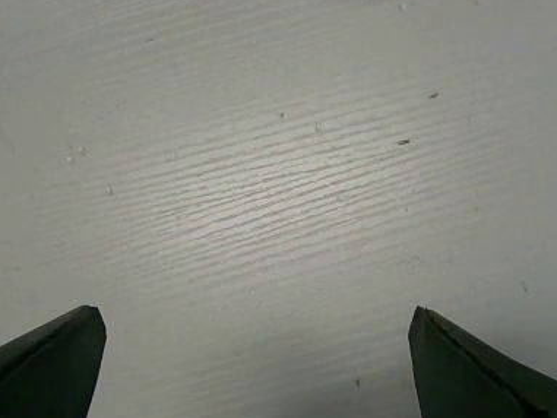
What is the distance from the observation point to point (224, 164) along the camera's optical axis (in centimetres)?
24.5

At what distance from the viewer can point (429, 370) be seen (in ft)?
0.429

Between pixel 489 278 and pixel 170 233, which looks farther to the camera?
pixel 170 233

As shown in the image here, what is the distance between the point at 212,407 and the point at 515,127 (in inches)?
6.56

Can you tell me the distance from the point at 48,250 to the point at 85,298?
28 millimetres

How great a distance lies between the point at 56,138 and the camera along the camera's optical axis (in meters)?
0.260

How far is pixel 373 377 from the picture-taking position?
0.225 metres

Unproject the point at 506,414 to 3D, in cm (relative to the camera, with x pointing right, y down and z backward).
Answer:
(3.6, 3.2, -8.7)

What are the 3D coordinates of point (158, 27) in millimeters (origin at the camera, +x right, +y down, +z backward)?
(-52, -79, -257)

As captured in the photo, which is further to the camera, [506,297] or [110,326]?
[110,326]

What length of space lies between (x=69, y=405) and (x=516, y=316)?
168 mm

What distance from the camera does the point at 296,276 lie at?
23.5 centimetres

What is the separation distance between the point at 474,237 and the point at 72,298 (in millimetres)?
173

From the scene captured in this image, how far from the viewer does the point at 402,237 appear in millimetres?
229

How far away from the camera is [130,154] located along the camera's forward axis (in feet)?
0.830

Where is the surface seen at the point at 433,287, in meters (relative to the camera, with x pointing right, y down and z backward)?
(0.061, 0.031, -0.225)

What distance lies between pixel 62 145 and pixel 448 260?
0.572 feet

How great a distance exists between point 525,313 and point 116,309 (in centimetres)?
16.9

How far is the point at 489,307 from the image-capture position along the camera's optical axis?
0.724 ft

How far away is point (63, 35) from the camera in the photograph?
0.265 m
